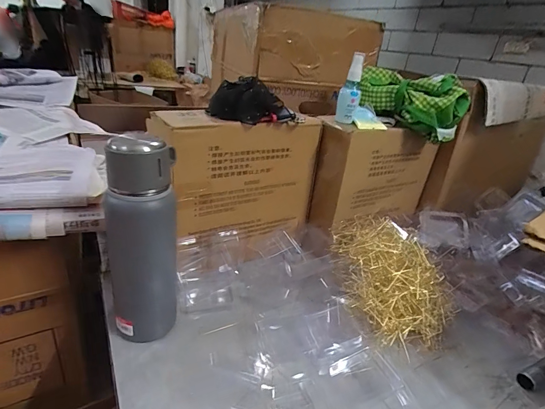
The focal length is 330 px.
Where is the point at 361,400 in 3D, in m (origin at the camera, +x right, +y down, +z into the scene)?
(0.112, 0.247, 0.417)

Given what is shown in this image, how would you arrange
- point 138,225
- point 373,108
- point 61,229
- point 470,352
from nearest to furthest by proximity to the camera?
point 138,225 < point 61,229 < point 470,352 < point 373,108

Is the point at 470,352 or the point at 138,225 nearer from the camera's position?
the point at 138,225

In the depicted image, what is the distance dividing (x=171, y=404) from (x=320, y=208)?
1.325 ft

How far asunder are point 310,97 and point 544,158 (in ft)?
2.142

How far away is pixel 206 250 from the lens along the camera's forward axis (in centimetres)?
58.1

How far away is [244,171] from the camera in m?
0.561

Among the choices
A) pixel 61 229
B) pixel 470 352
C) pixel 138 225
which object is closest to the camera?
pixel 138 225

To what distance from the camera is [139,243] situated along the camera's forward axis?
40.9 centimetres

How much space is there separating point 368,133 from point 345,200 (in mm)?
131

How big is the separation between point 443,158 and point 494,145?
0.151 meters

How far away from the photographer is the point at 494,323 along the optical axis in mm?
552

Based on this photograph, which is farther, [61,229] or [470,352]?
[470,352]

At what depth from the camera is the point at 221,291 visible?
552 millimetres

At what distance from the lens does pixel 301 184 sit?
25.06 inches

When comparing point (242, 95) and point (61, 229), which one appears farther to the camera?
point (242, 95)

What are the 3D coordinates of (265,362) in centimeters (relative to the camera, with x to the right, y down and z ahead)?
(-1.0, 21.5, 44.7)

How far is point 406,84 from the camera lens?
0.655 meters

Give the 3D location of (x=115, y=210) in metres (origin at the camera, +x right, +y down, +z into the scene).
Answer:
(-0.179, 0.007, 0.377)

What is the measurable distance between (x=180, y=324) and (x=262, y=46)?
60.0 cm

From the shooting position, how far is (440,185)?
2.438 ft

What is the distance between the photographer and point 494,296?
0.591 m

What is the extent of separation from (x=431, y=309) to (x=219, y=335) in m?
0.321
